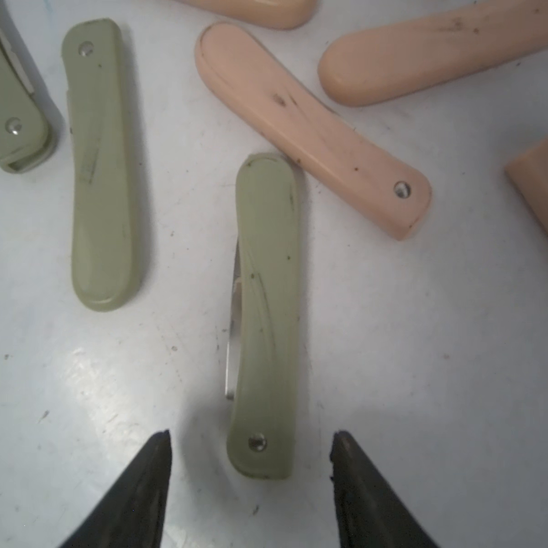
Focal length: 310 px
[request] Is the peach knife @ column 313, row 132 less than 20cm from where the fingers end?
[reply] Yes
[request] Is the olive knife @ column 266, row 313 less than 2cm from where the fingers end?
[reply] No
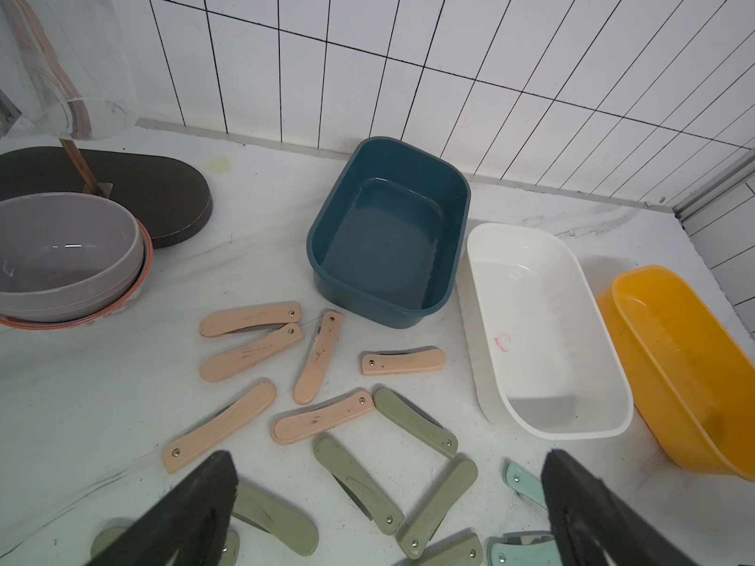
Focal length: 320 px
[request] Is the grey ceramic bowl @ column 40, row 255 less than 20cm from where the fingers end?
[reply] No
